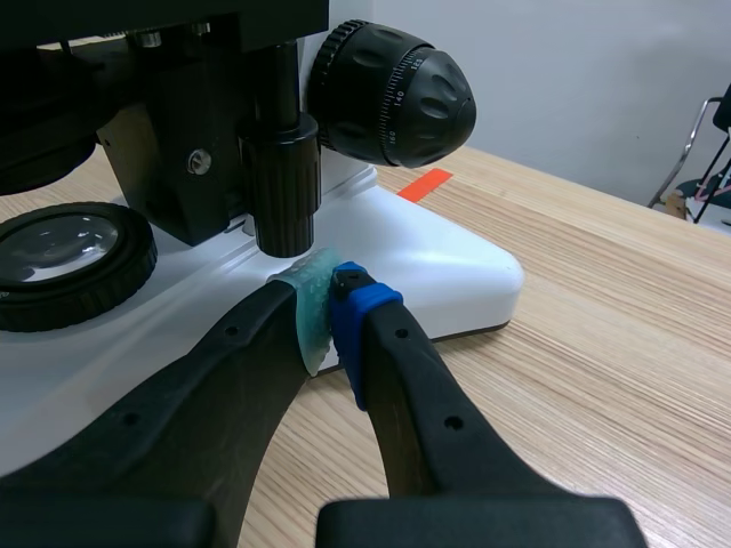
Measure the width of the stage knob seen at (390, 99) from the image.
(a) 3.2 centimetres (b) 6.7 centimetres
(b) 6.7 centimetres
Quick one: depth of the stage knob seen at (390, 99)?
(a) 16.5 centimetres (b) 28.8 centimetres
(a) 16.5 centimetres
